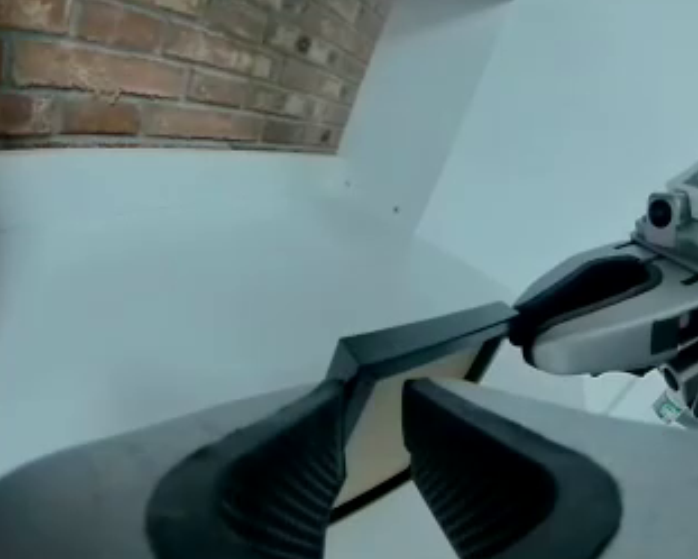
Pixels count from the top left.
From where this photo was taken, how far away is the spot at [472, 52]? Round it.
Answer: I'd say 52 cm.
What distance separates the spot at [135, 308] from the spot at [438, 221]? Round it.
Answer: Close to 55 cm.
By how much does the camera's distance to the spot at [678, 151] exceed its distance to the spot at [503, 319]? Round it.
Answer: My estimate is 25 cm.
